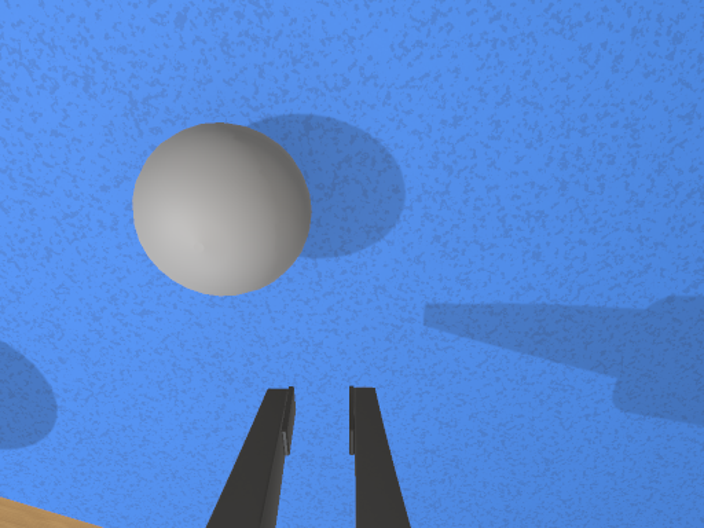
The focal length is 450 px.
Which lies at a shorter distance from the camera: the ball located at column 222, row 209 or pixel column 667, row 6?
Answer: The ball located at column 222, row 209 is closest.
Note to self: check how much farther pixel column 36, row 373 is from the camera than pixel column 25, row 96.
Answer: by 6.1 cm
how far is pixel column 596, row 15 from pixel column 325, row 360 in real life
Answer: 17.2 cm
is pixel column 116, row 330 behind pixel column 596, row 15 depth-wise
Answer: Yep.
